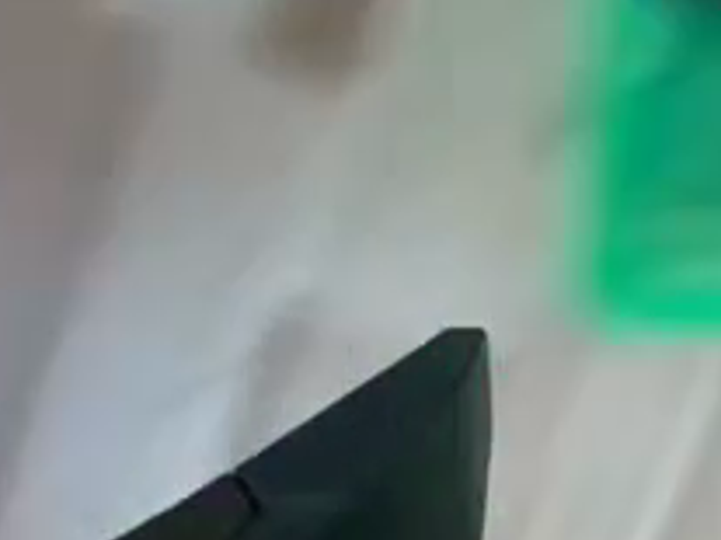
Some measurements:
> How do the spot at <377, 527> and the spot at <134, 47> compare, which is closer to the camera?
the spot at <377, 527>
> Distance, the spot at <572, 339> to the spot at <527, 26>? Round it.
0.06 metres
> How far is the spot at <694, 74> from me, looking through this camera? Round it.
0.20 metres
